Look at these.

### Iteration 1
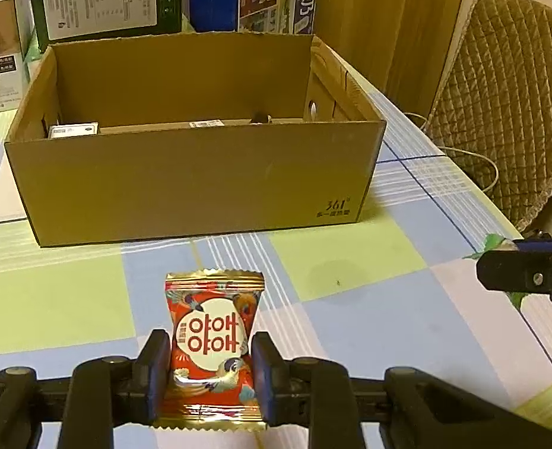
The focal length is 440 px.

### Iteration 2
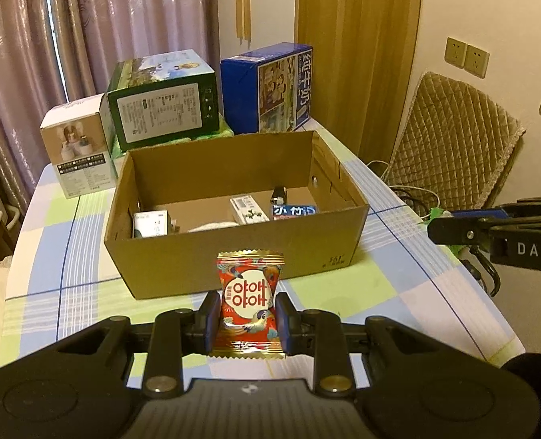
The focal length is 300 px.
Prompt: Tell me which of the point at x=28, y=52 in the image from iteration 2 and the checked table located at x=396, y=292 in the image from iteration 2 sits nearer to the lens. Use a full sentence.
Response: Between the checked table located at x=396, y=292 in the image from iteration 2 and the point at x=28, y=52 in the image from iteration 2, the nearer to the camera turns out to be the checked table located at x=396, y=292 in the image from iteration 2.

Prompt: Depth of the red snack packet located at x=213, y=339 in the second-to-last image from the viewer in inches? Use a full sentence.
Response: From the lens, the red snack packet located at x=213, y=339 in the second-to-last image is about 5.9 inches away.

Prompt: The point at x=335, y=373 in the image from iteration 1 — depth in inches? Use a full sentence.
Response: The point at x=335, y=373 in the image from iteration 1 is at a depth of 3.9 inches.

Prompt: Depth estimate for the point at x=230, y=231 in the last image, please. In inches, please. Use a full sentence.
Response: In camera coordinates, the point at x=230, y=231 in the last image has a depth of 13.5 inches.

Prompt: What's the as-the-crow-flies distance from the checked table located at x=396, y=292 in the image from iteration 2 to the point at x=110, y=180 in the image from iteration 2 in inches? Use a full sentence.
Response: The checked table located at x=396, y=292 in the image from iteration 2 and the point at x=110, y=180 in the image from iteration 2 sit about 23.7 inches from each other.

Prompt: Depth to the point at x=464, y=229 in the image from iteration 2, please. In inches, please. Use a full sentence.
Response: Judging by eye, the point at x=464, y=229 in the image from iteration 2 is 6.6 inches from the camera.

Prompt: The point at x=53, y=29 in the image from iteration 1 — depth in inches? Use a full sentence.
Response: The point at x=53, y=29 in the image from iteration 1 is at a depth of 19.6 inches.

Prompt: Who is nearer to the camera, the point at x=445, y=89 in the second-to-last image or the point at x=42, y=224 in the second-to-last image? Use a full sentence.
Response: Between the point at x=445, y=89 in the second-to-last image and the point at x=42, y=224 in the second-to-last image, the one more in the foreground is the point at x=42, y=224 in the second-to-last image.

